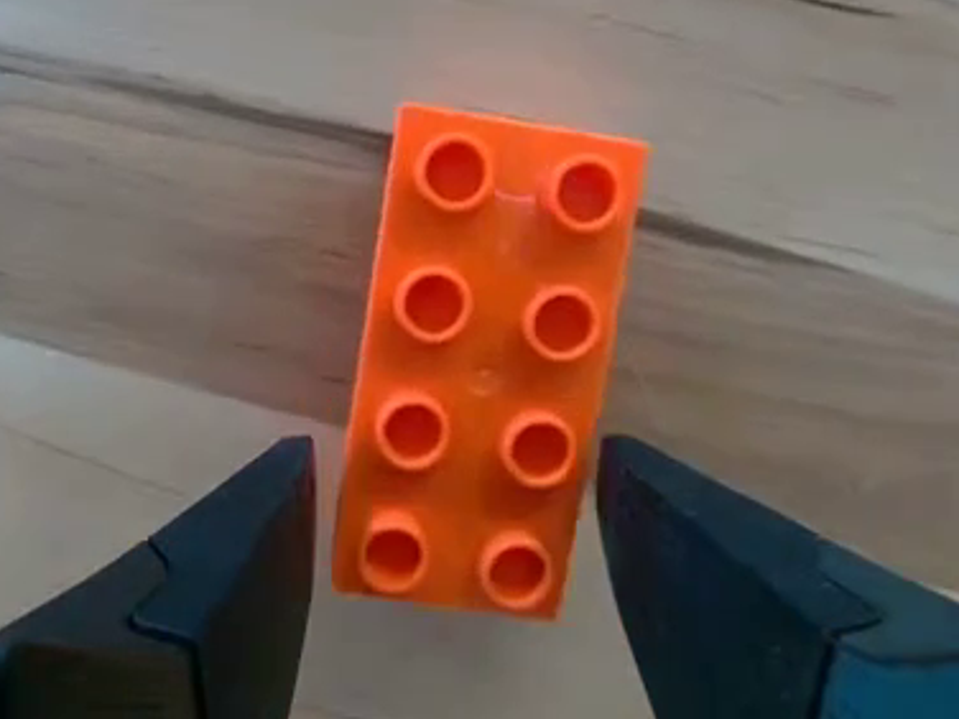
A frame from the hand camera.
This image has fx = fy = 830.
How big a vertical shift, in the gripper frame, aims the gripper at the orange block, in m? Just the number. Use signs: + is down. -0.017
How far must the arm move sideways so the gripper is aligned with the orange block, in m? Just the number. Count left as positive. -0.002
